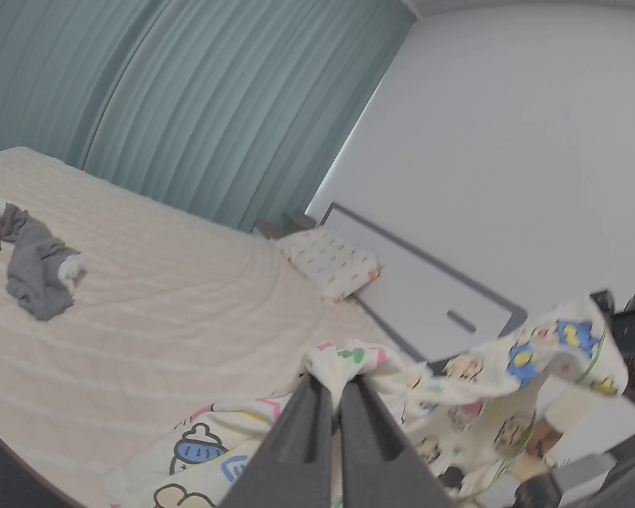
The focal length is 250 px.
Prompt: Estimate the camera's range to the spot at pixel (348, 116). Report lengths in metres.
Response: 1.929 metres

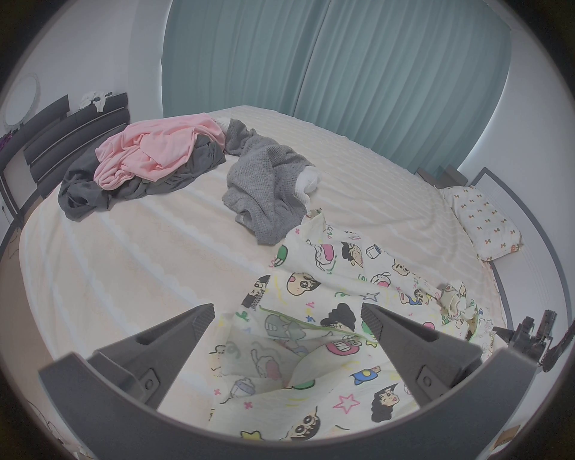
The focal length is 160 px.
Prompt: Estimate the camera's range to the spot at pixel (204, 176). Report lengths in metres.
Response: 0.311 metres

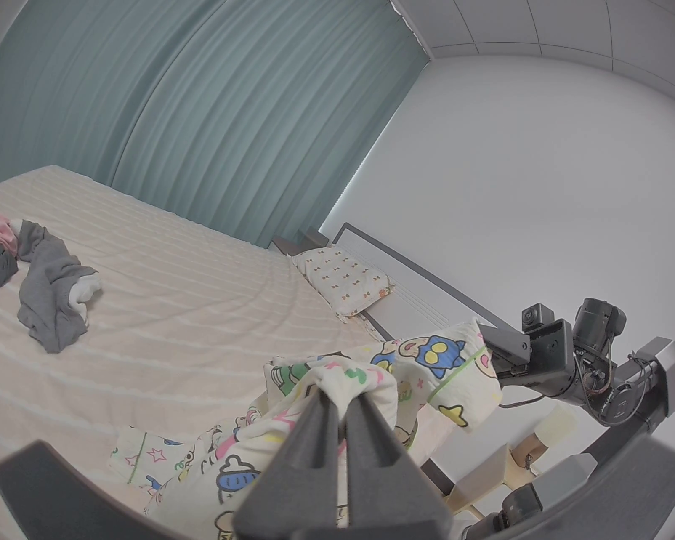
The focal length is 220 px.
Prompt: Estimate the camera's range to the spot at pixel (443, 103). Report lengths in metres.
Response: 1.401 metres

